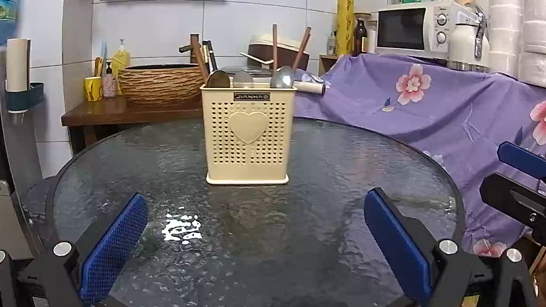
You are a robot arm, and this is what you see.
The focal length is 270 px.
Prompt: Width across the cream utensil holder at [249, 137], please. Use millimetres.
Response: 132 mm, roughly.

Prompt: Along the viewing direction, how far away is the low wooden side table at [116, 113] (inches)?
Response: 34.4 in or so.

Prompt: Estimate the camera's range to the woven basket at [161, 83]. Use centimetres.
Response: About 93.5 cm from the camera.

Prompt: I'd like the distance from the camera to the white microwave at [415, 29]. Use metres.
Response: Roughly 0.986 m.

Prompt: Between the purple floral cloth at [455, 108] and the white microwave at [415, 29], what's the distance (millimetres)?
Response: roughly 462 mm

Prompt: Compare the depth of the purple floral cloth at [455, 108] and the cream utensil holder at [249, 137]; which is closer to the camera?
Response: Should be the cream utensil holder.

